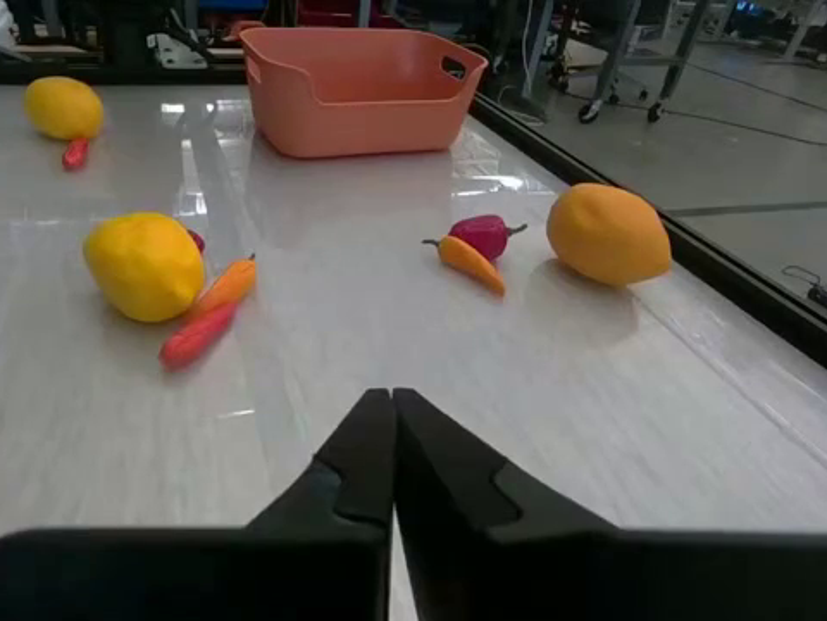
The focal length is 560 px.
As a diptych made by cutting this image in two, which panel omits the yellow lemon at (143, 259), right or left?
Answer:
Right.
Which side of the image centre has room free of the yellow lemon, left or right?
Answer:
Right.
